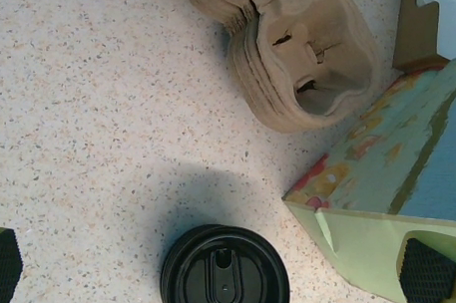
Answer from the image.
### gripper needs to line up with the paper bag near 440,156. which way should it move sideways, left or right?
right

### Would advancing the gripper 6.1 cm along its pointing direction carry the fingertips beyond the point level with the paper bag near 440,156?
Nope

